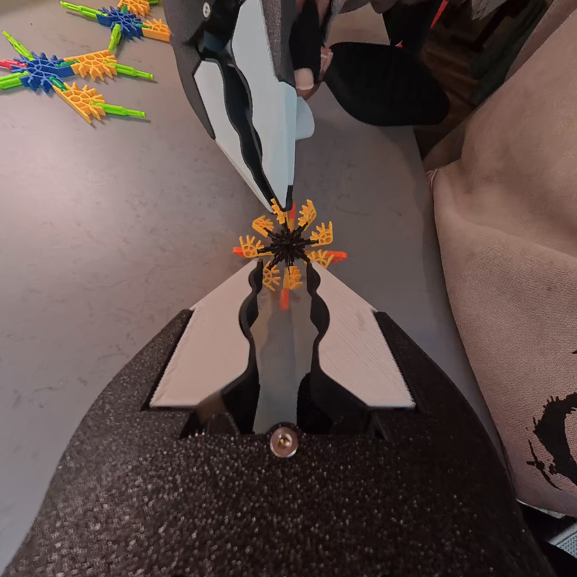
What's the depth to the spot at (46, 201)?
I'd estimate 16.2 cm.
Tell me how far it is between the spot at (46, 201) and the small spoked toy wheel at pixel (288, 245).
Looks like 16.5 cm.
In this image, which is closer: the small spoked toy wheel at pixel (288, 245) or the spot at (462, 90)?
The small spoked toy wheel at pixel (288, 245).
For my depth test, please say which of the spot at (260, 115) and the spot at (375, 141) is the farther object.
The spot at (375, 141), by depth.
